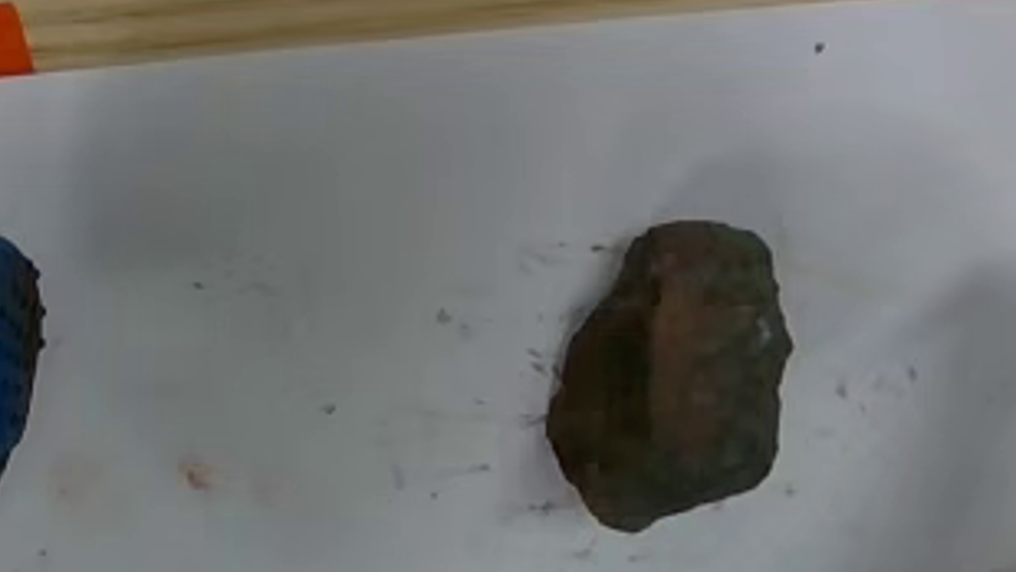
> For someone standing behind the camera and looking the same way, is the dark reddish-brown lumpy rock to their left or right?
Right.
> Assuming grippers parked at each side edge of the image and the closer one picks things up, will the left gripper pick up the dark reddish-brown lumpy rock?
No.
